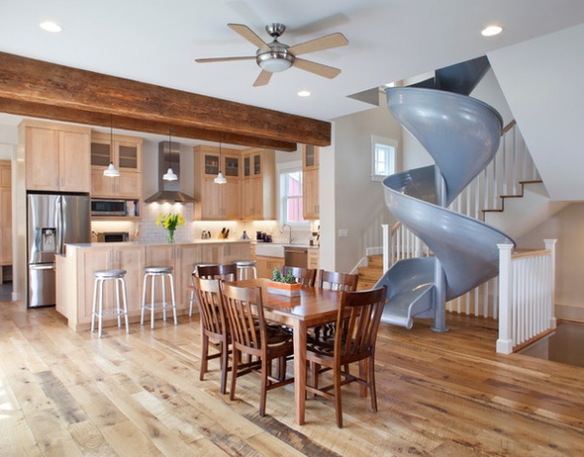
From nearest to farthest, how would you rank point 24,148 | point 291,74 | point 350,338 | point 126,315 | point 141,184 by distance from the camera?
point 350,338 < point 291,74 < point 126,315 < point 24,148 < point 141,184

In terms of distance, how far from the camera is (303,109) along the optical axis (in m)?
5.58

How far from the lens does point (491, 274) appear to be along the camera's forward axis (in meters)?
5.03

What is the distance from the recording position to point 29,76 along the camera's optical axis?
12.4 ft

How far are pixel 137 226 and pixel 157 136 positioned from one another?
176 centimetres

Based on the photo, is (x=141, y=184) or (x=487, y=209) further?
(x=141, y=184)

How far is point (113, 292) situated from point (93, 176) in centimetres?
281

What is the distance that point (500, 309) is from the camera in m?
4.34

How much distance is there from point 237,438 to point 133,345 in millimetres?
2386

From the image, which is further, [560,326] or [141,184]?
[141,184]

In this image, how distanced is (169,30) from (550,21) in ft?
9.27

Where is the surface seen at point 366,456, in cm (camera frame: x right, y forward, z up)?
(43, 242, -131)

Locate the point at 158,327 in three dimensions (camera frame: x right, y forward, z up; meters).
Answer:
(-1.70, 5.36, -1.26)

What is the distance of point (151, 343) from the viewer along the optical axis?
4648 mm

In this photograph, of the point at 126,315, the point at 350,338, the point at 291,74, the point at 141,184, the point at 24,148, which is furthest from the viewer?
the point at 141,184

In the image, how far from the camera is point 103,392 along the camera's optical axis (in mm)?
3348

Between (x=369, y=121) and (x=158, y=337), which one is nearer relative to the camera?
(x=158, y=337)

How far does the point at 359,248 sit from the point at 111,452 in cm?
494

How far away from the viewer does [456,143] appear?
445 centimetres

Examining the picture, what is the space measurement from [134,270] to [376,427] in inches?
155

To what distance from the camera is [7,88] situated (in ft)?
12.0

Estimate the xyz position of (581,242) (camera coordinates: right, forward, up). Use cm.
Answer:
(424, 618, -21)

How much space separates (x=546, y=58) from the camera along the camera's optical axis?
3.94 meters
